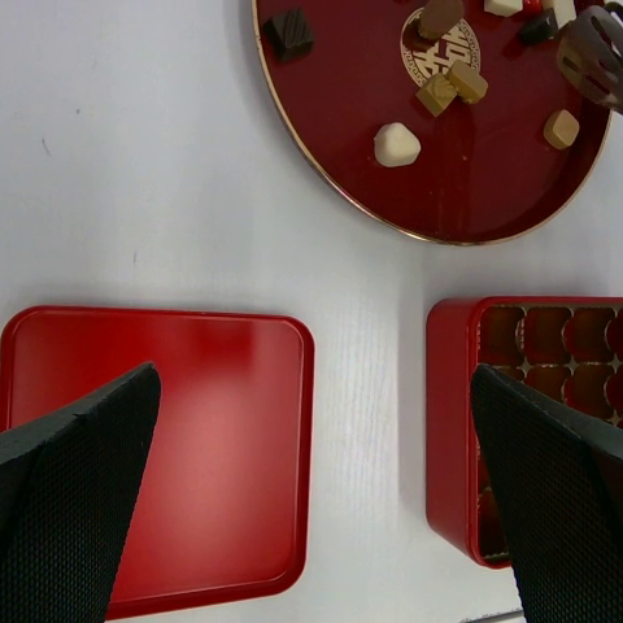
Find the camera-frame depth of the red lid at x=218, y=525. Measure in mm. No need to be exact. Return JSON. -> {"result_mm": 330}
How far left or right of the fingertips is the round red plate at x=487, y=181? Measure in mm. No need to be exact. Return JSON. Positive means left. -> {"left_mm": -131}
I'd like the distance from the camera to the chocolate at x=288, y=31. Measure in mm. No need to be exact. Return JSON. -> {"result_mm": 328}
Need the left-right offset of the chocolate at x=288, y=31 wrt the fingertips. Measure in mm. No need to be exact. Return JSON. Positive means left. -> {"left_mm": 18}
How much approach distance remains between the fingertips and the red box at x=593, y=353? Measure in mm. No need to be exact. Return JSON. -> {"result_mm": 138}
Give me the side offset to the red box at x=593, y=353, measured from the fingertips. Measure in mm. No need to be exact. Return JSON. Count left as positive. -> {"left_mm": -206}
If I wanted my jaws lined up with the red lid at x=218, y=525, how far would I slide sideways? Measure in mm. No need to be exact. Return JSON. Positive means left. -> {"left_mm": 66}
